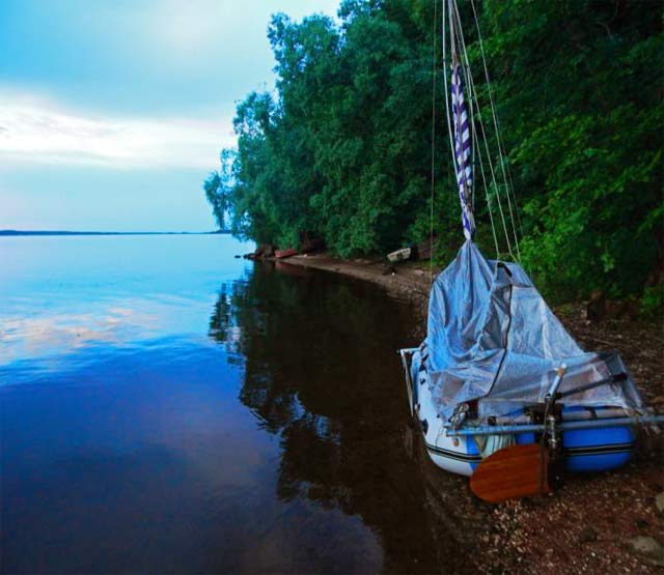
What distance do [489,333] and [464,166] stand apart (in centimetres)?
355

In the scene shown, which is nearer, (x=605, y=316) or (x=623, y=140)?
(x=623, y=140)

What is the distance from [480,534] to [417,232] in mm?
25311

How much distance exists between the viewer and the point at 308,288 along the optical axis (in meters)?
27.5

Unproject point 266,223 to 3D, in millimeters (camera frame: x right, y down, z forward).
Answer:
(-7953, -7765, 50656)

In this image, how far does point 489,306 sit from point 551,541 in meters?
3.25

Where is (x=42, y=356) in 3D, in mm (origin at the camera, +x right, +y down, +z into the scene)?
(-9394, 2252, 13594)

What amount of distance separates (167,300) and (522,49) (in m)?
21.0

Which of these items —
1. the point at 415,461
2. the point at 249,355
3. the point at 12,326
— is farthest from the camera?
the point at 12,326

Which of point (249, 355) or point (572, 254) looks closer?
point (572, 254)

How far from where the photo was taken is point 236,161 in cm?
5162

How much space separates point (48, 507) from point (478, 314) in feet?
23.9

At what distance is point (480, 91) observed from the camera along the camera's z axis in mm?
13461

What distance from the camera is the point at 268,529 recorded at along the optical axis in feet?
17.9

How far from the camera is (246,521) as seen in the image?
5.64m

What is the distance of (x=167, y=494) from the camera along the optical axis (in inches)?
249

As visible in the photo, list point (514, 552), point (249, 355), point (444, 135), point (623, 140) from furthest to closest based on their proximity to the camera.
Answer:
point (444, 135)
point (249, 355)
point (623, 140)
point (514, 552)

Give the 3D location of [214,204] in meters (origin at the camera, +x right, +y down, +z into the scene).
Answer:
(-15.97, -11.26, 56.91)

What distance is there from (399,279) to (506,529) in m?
23.1

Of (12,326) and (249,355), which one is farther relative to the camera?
(12,326)

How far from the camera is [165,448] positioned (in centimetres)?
774

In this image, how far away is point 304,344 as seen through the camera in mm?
14602

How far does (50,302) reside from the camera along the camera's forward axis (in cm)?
2362
